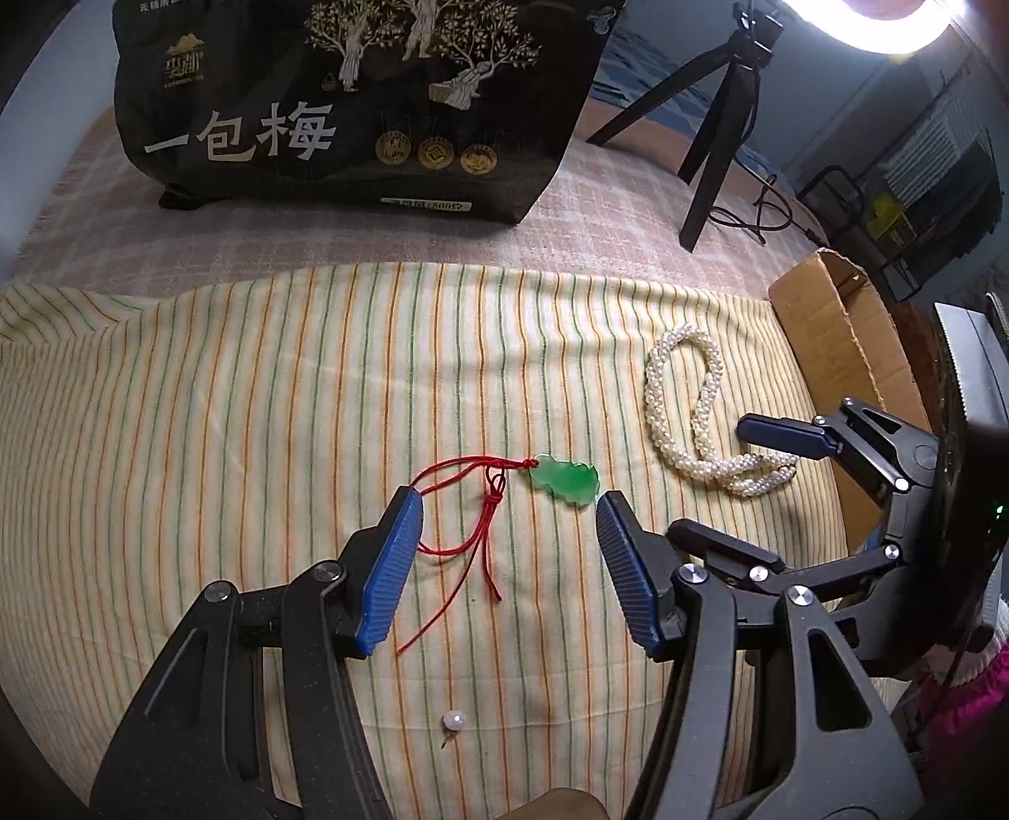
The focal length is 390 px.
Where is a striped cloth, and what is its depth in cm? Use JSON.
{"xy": [221, 409], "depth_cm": 12.1}
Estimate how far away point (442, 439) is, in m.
0.145
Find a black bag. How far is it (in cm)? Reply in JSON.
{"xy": [354, 101], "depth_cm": 12.3}
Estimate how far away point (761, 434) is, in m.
0.180
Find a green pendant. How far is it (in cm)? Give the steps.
Location: (567, 483)
Edge pixels: (558, 500), (568, 461)
Apparent span = √((568 - 558)² + (500 - 461)²) = 40 px
Actual span ≈ 1.6 cm
Distance = focal length × actual span / apparent span = 390 × 1.6 / 40 = 15.6 cm
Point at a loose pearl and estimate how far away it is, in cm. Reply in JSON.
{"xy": [455, 720], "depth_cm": 10.4}
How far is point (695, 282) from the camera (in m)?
0.236
